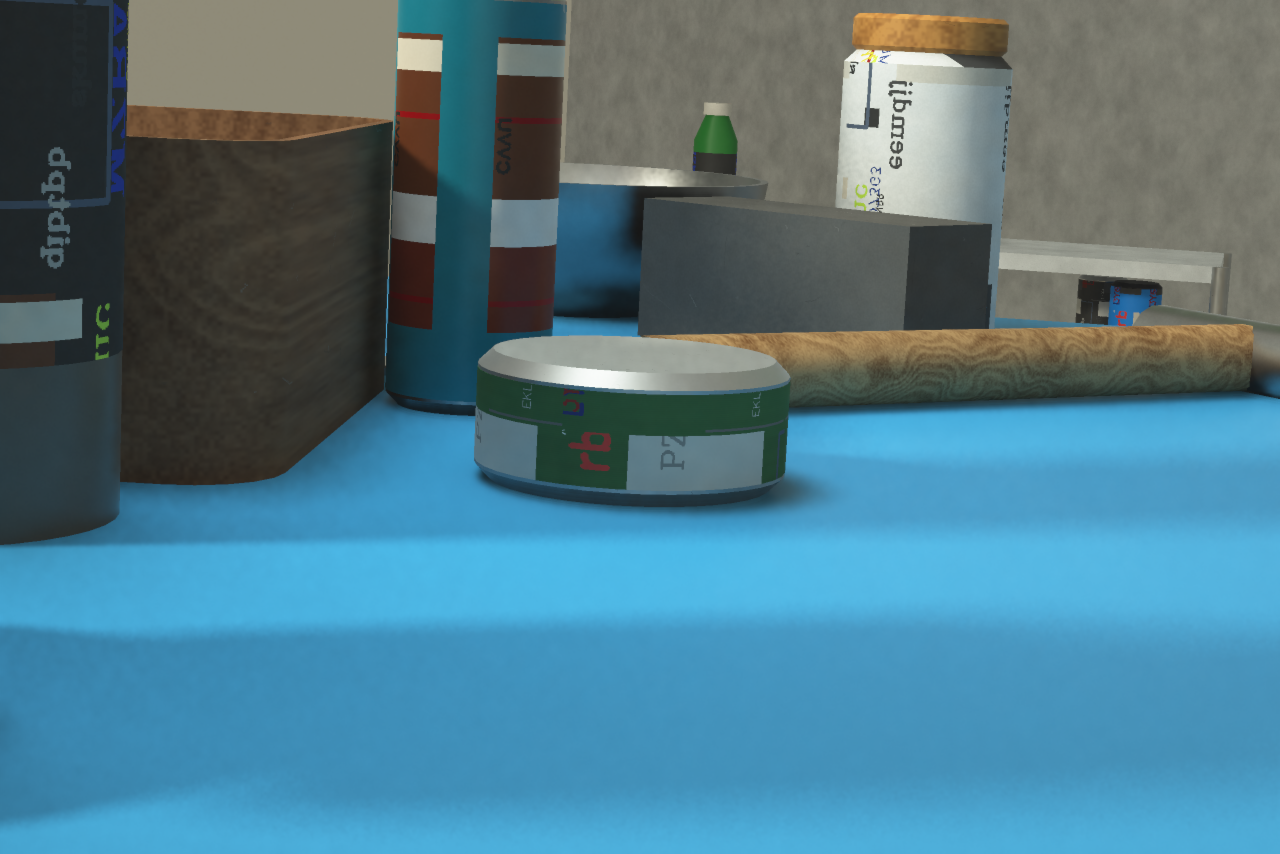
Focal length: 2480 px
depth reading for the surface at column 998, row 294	4.671 m
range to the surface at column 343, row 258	0.736 m
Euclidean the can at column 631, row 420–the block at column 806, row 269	0.329 m
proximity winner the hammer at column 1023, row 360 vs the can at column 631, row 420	the can
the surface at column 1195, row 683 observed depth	0.487 m
